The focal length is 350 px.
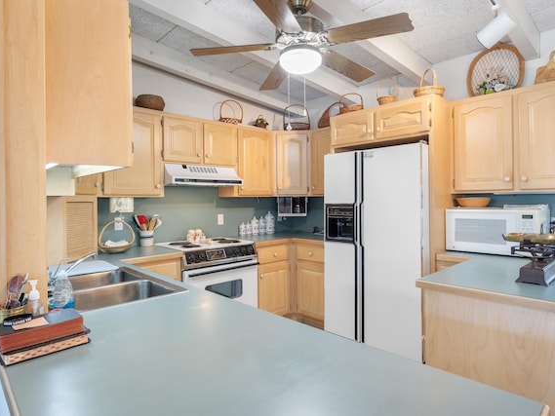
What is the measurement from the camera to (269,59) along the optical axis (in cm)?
300

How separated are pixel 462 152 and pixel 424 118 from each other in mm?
453

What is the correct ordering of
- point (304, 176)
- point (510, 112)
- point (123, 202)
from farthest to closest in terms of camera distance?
point (304, 176)
point (123, 202)
point (510, 112)

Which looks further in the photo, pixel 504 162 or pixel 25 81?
pixel 504 162

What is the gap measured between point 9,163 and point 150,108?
2.14 meters

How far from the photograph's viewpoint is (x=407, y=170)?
265cm

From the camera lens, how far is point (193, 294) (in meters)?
1.58

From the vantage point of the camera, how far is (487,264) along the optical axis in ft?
7.50

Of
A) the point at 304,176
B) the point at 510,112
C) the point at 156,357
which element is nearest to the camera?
the point at 156,357

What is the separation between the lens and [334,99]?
4275 millimetres

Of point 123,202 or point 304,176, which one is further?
point 304,176

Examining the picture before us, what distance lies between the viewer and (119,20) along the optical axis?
4.25ft

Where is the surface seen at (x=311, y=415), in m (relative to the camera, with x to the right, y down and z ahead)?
(0.07, 0.42, 0.70)

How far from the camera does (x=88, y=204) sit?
8.66 ft

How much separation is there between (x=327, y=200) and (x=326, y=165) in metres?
0.32

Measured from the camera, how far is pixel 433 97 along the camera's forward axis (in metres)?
2.71

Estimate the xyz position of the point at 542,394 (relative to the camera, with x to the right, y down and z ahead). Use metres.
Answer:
(1.22, 0.86, 1.60)

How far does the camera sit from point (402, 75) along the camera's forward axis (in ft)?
11.6

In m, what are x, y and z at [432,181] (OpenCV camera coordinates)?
(1.20, -0.20, 2.68)

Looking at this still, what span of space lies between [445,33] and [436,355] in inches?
93.8

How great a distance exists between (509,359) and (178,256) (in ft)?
7.59

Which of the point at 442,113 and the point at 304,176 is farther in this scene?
the point at 304,176

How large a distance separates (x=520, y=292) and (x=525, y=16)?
79.6 inches
